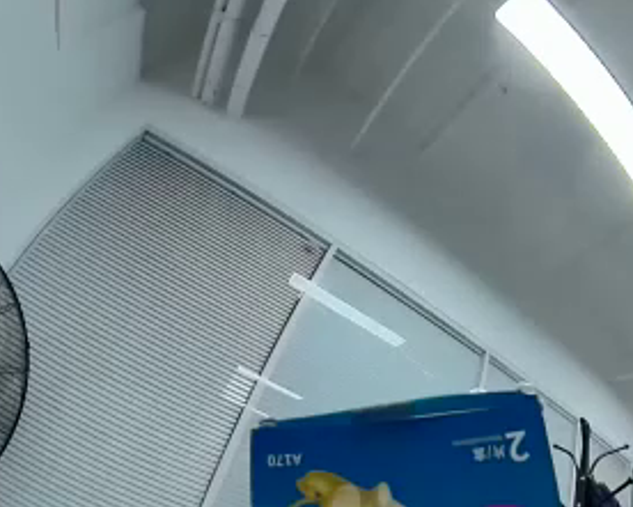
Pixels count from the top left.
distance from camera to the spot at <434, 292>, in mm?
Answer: 1894
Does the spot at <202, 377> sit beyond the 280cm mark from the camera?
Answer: no
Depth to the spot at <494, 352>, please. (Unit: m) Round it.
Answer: 1.83
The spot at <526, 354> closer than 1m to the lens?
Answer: no
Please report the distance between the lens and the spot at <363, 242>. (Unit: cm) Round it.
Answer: 187
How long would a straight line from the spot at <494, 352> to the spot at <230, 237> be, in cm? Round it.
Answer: 158
